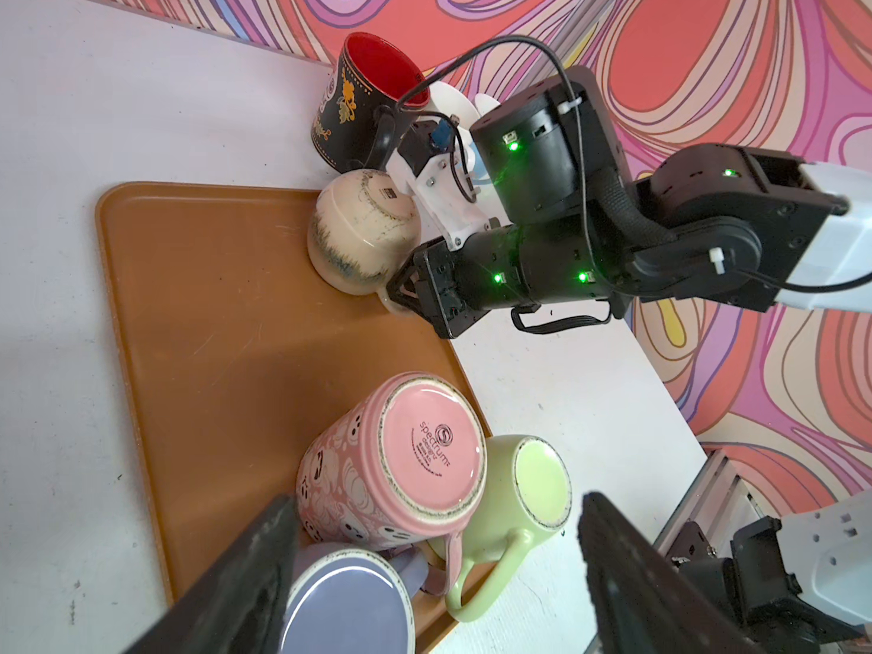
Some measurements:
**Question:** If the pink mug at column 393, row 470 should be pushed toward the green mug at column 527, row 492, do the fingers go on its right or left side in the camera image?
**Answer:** Left.

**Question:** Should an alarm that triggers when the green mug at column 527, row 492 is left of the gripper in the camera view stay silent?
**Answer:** Yes.

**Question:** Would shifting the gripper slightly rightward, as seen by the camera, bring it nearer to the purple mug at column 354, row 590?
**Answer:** No.

